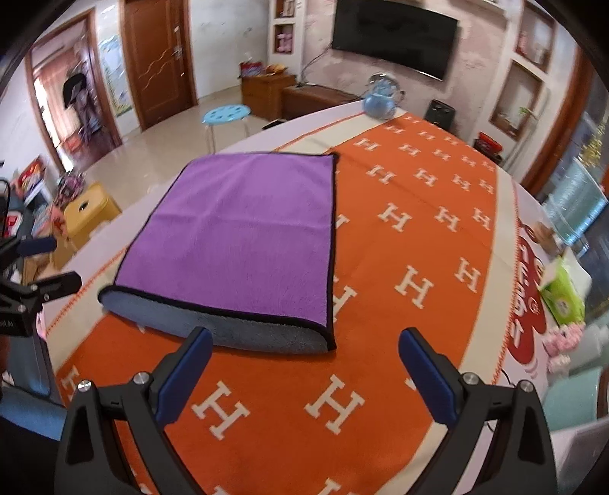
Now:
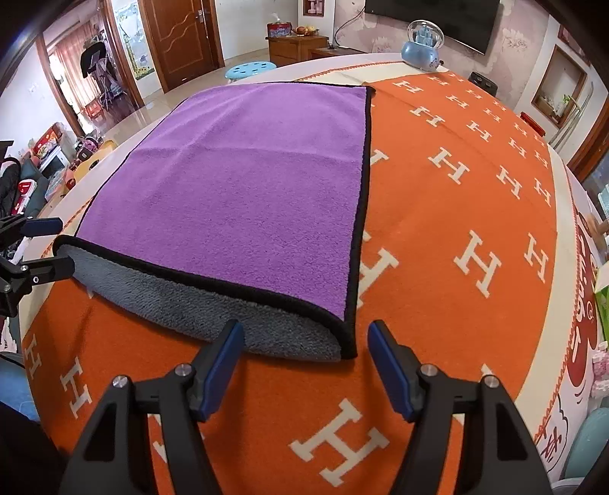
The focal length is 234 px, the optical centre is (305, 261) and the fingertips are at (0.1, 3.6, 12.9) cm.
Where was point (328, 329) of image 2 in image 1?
[319, 333]
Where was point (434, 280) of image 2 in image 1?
[381, 301]
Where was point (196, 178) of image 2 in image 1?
[218, 242]
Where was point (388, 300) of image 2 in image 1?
[352, 315]
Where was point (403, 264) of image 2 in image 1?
[360, 293]
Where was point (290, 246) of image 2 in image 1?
[290, 289]
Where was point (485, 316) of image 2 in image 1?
[420, 320]
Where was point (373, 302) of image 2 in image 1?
[343, 318]
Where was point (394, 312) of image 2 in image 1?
[356, 322]
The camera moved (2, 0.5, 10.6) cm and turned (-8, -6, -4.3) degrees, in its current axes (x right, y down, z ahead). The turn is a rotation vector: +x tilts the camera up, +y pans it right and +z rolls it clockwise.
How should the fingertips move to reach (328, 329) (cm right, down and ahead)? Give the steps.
Match in image 1: (319, 333)
Lens distortion: too large to triangulate
Depth by eye: about 11.2 cm
Right of the camera: about 1.2 cm
Down from the camera: about 3.4 cm
Offset = (right, down, depth) - fingertips = (1.2, 3.4, 11.2) - (0.1, 3.6, 12.9) = (1.1, -0.2, -1.7) cm
Is that point where the fingertips would close? yes
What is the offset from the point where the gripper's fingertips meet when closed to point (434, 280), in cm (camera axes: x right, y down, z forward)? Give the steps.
Match in image 1: (381, 301)
Lens distortion: too large to triangulate
Depth by eye: about 15.2 cm
Right of the camera: about 9.5 cm
Down from the camera: about 1.4 cm
Offset = (right, down, depth) - fingertips = (9.5, 1.4, 15.2) - (0.1, 3.6, 12.9) = (9.4, -2.2, 2.3) cm
Is that point where the fingertips would close? no
